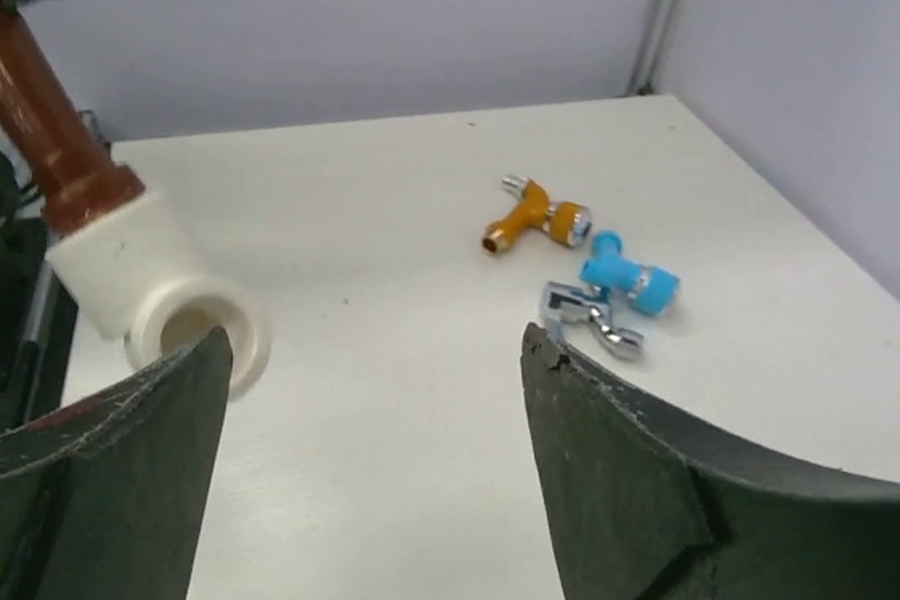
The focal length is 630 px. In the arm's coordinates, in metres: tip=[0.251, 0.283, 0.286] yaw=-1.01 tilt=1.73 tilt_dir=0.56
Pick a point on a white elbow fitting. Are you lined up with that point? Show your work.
White elbow fitting: pixel (133, 270)
Going straight down, the gripper lands: below the picture
Error right in the picture: about -0.065 m
Error up in the picture: about 0.026 m
Picture right, in the arm's axes = (cos(yaw), sin(yaw)) = (cos(-1.01), sin(-1.01)) = (0.532, -0.847)
Picture up, in the arm's axes = (-sin(yaw), cos(yaw)) = (0.847, 0.532)
Move = error right * picture right + error up * picture up = -0.065 * (0.532, -0.847) + 0.026 * (0.847, 0.532) = (-0.013, 0.069) m
Goal = tip + move = (0.251, 0.283) + (-0.013, 0.069) = (0.238, 0.352) m
Length of the move = sqrt((-0.013)^2 + 0.069^2) = 0.070 m
Lined up (within 0.02 m)? 0.070 >= 0.02, so no
